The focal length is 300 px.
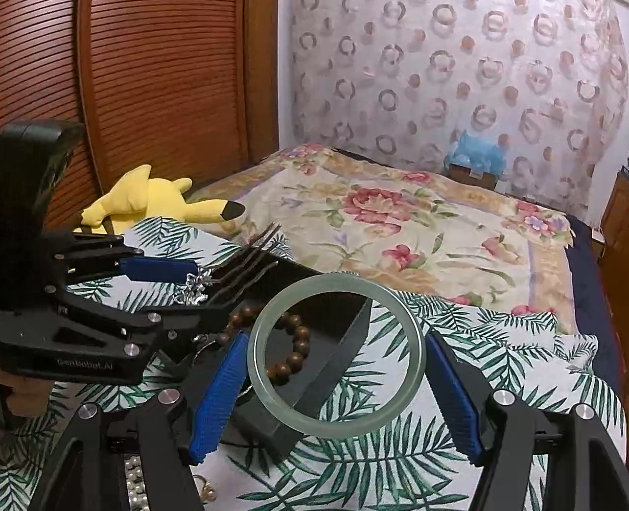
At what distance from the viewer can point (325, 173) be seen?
128.8cm

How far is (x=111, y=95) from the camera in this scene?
69.6 cm

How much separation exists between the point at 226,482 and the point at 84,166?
1.001 m

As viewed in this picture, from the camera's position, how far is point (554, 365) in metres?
0.202

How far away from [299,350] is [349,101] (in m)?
2.050

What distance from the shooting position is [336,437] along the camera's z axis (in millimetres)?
95

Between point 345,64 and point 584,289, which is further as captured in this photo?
point 345,64

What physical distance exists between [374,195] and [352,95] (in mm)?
1156

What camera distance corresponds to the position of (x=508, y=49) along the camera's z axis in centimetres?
118.7

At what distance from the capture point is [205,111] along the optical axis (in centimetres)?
107.5

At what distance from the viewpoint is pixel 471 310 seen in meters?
0.595

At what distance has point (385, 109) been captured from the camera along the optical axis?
5.971ft

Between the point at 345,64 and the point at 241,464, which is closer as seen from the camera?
the point at 241,464

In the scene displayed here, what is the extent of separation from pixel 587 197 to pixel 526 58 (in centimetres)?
95.5

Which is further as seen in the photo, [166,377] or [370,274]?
[370,274]

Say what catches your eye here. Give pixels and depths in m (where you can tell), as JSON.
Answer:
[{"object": "pale green jade bangle", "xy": [407, 395]}, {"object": "bed", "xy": [411, 224], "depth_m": 0.958}, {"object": "box", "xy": [333, 371]}]

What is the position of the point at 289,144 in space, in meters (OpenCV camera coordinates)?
(-0.219, -0.915, 2.377)

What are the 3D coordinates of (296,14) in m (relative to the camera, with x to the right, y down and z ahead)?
(-0.172, -1.771, 1.694)
